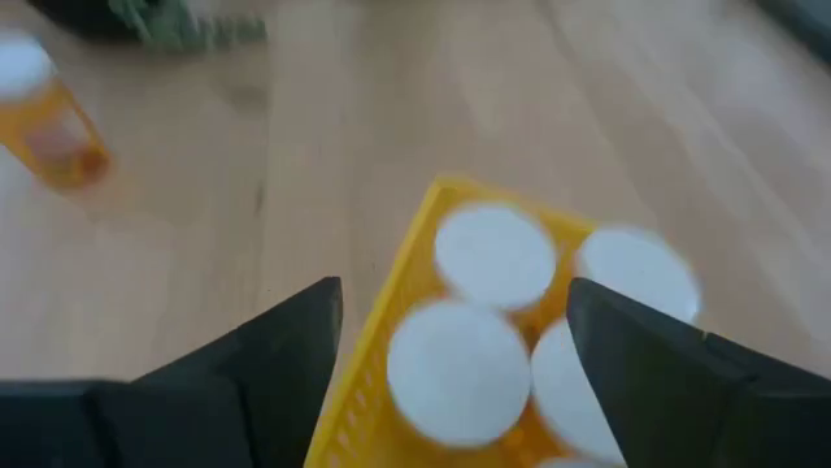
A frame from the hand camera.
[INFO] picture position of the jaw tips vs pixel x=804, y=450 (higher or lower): Higher.
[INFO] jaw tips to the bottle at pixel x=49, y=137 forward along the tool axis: 12 cm.
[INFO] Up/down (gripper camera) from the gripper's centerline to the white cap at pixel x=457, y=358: Down.
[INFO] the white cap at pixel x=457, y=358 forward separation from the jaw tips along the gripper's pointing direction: 1 cm.
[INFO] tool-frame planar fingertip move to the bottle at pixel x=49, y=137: 20 cm to the left, then 3 cm up.
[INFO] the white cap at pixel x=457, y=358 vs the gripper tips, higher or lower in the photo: Lower.
